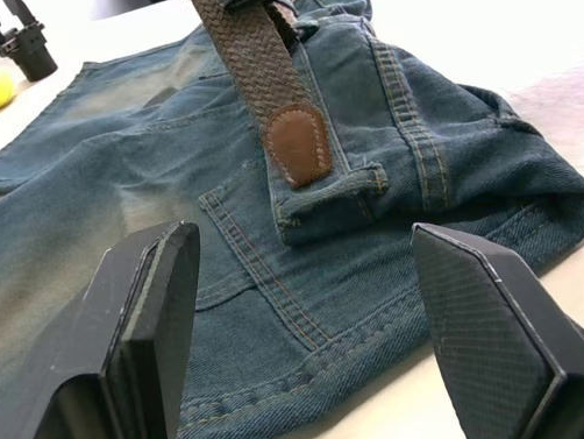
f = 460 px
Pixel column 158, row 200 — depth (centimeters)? 30.1
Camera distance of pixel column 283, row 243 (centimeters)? 23.3
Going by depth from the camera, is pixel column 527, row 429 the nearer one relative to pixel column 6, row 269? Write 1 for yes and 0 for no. 1
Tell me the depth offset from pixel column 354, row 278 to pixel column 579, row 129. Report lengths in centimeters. 4.0
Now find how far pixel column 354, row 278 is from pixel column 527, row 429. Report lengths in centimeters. 13.8
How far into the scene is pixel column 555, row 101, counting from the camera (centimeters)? 26.4
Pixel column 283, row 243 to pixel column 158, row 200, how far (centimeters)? 11.1
